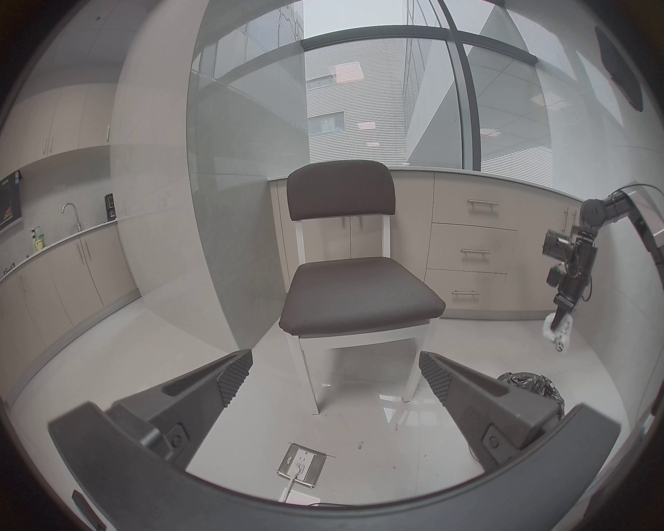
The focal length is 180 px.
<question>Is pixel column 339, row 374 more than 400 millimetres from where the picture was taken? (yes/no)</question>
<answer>Yes.</answer>
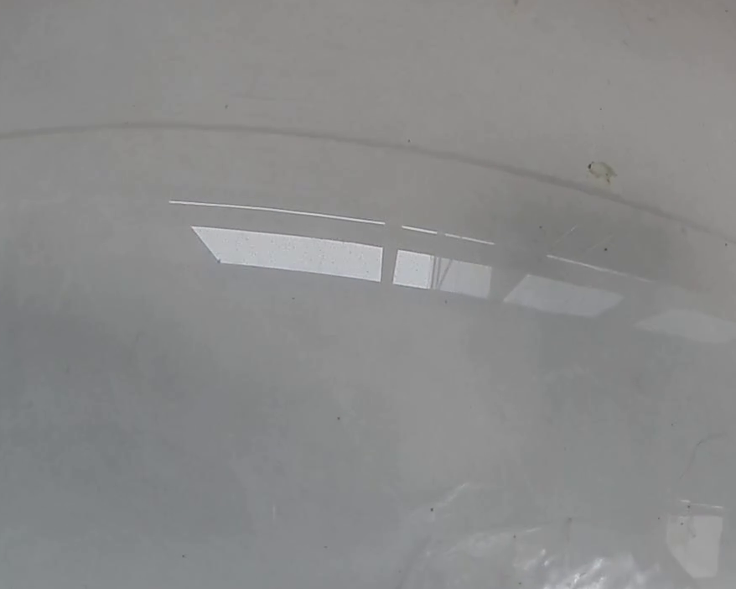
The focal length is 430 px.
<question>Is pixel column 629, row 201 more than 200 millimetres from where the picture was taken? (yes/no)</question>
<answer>No.</answer>
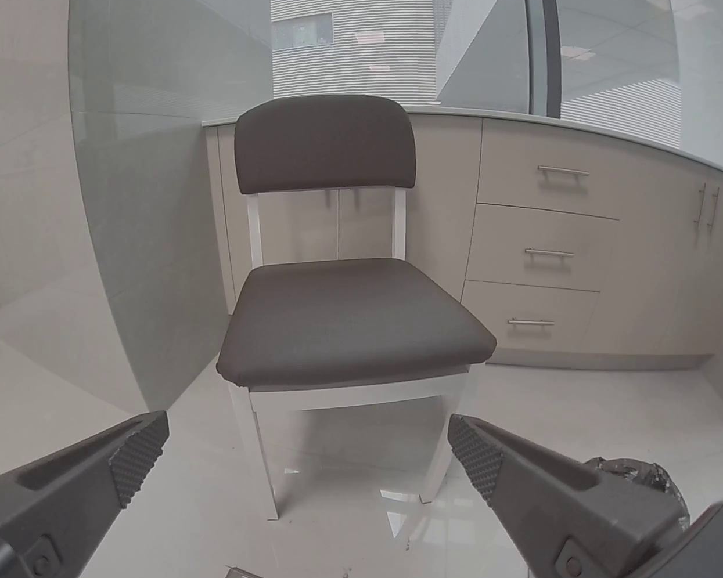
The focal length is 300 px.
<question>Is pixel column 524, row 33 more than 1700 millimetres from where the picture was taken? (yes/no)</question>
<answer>No.</answer>
